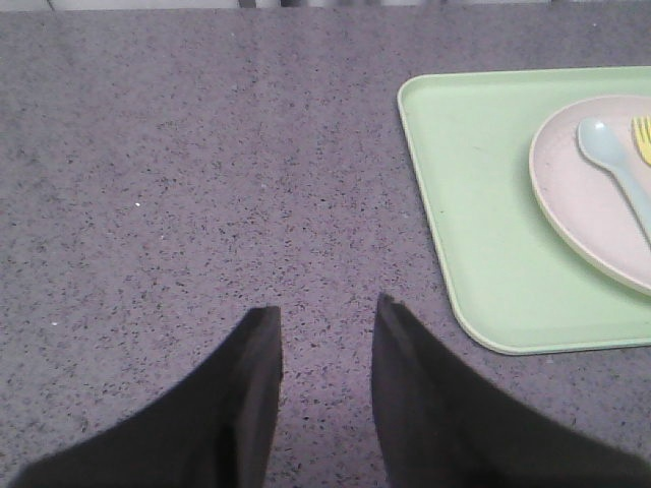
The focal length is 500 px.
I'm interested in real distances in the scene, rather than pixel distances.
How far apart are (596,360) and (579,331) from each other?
1.9cm

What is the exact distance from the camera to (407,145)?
1.371ft

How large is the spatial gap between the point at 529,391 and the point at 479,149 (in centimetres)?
19.8

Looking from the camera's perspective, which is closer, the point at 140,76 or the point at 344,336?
the point at 344,336

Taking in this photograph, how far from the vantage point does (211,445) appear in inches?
2.57

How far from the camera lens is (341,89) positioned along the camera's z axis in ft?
1.51

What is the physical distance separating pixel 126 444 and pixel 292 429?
0.23 m

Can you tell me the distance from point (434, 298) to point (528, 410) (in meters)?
0.26

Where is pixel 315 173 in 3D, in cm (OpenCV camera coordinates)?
(-0.8, -3.8, 39.7)

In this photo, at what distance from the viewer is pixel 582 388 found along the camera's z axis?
296 mm

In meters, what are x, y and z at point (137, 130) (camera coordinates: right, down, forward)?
(-0.159, -0.077, 0.424)

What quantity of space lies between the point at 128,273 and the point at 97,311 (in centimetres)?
3.1

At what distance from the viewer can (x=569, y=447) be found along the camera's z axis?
0.06 m

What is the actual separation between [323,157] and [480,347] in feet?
0.62

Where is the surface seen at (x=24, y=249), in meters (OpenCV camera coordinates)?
(-0.209, 0.020, 0.348)

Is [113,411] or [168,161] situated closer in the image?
[113,411]

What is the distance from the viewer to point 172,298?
327 mm

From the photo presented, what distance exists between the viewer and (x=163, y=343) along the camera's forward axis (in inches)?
12.15

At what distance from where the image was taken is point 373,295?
331 millimetres

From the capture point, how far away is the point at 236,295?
1.079 ft

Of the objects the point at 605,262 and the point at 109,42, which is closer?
the point at 605,262

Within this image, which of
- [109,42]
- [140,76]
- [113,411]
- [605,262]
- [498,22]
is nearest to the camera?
[113,411]

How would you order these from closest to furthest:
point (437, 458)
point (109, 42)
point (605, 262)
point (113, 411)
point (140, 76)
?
1. point (437, 458)
2. point (113, 411)
3. point (605, 262)
4. point (140, 76)
5. point (109, 42)
